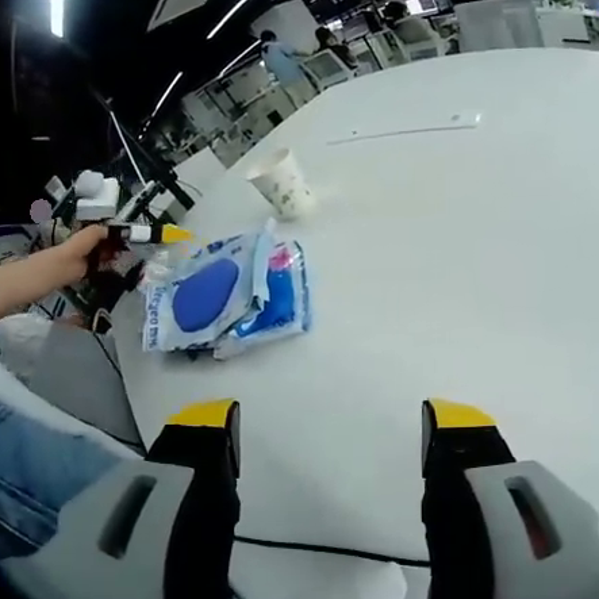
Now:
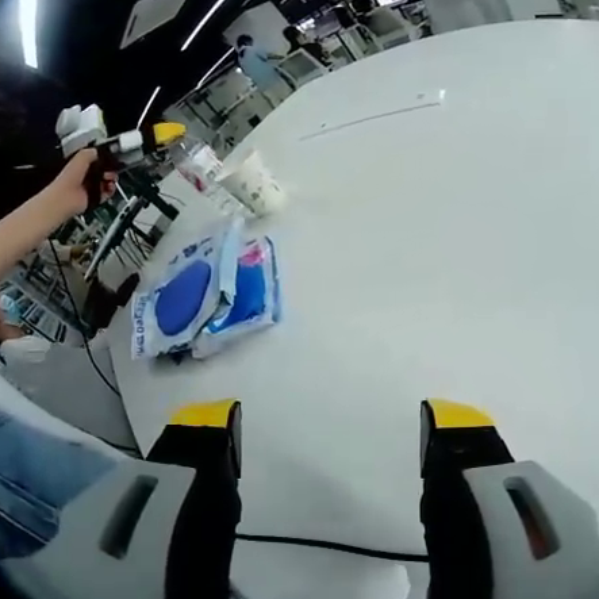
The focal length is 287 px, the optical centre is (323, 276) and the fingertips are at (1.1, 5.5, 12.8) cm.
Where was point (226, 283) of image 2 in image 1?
[258, 287]
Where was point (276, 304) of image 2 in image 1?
[306, 313]
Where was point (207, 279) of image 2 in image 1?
[234, 279]
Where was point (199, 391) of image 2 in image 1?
[215, 392]
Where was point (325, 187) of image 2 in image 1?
[357, 197]
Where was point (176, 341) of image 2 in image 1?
[196, 339]
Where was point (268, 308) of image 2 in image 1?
[298, 317]
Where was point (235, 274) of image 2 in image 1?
[266, 279]
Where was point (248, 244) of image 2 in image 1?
[276, 246]
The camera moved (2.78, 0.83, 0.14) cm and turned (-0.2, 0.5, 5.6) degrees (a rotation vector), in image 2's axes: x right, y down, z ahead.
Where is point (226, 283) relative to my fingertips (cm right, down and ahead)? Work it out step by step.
Same point in image 1: (258, 287)
Lens distortion: too large to triangulate
Depth ≈ 23.0 cm
Right of the camera ≈ -8.1 cm
Down from the camera ≈ 0.6 cm
From the fingertips = (right, down, depth) − fingertips = (-8.1, 0.6, 23.0) − (1.1, 5.5, 12.8) = (-9.2, -4.9, 10.2) cm
Between the fingers? no
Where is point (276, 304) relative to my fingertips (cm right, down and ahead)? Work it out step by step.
Same point in image 1: (306, 313)
Lens distortion: small
Without the rotation = (306, 313) rotated by (0.2, -0.5, -5.6) degrees = (307, 314)
Parallax in x = 307 − 276 = 31 px
Pixels from centre = 307 − 323 = -16 px
Depth = (focal length × move right − pixels from centre × move ahead) ÷ parallax = (287 × 2.78 − (-16) × 0.14) ÷ 31 = (797.86 − (-2.24)) ÷ 31 = 800.1 ÷ 31 = 25.8 cm
Right of the camera = (x − centre x) × depth ÷ focal length = (276 − 323) × 25.8 ÷ 287 = -4.2 cm
Down from the camera = (y − centre y) × depth ÷ focal length = (304 − 276) × 25.8 ÷ 287 = 2.5 cm
From the fingertips = (right, down, depth) − fingertips = (-4.2, 2.5, 25.8) − (1.1, 5.5, 12.8) = (-5.3, -3.0, 13.0) cm
Between the fingers? no
